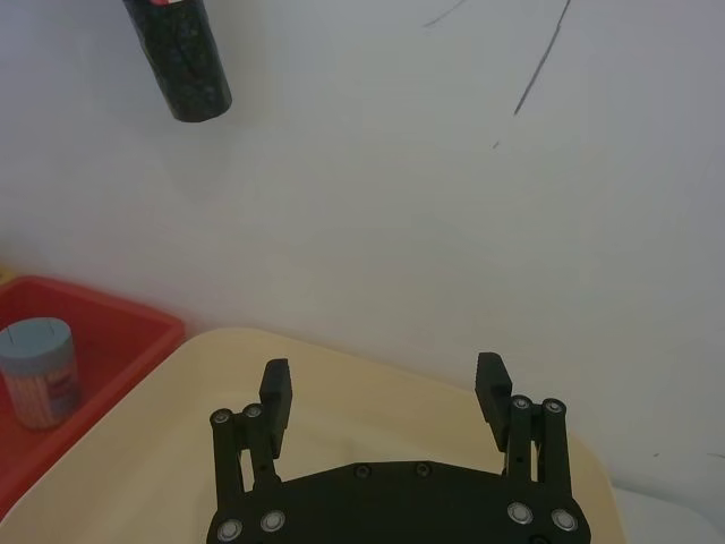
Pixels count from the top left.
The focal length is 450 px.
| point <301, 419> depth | 0.40 meters. |
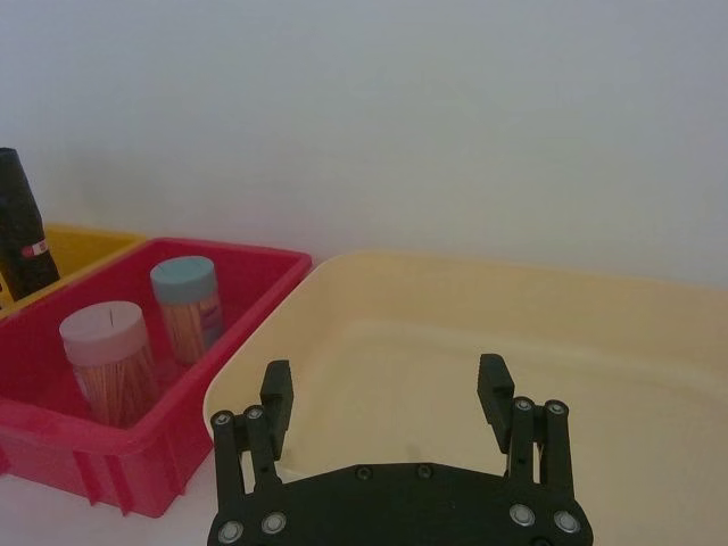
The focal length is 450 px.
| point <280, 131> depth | 0.40 meters. |
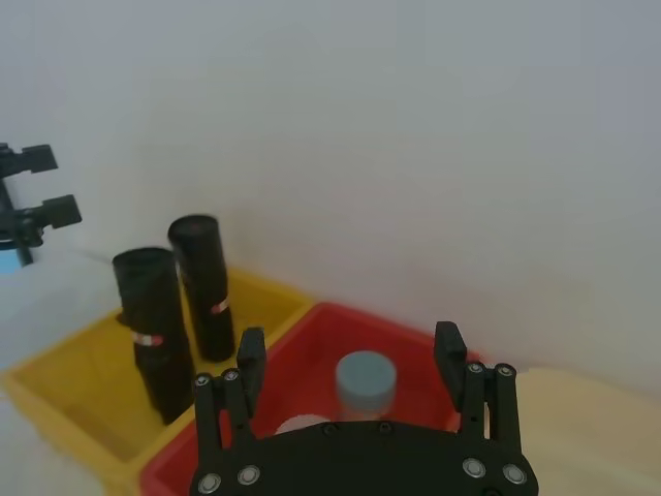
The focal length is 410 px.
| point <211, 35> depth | 0.41 meters. |
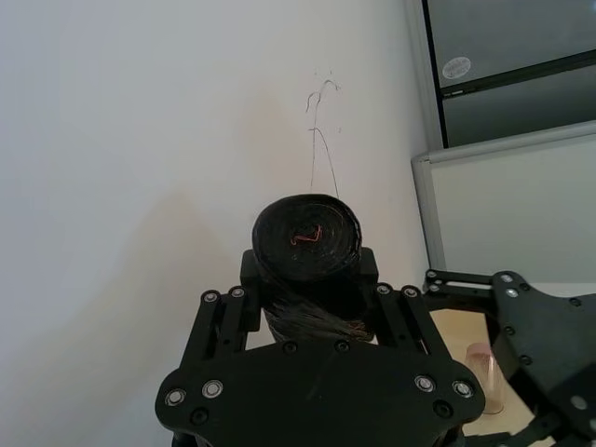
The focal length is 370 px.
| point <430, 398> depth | 0.10 meters. |
